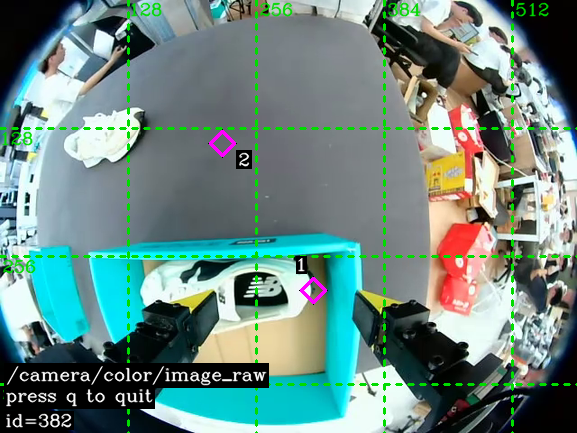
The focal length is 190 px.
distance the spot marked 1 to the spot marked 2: 0.303m
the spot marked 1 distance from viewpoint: 0.301m
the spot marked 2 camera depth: 0.310m
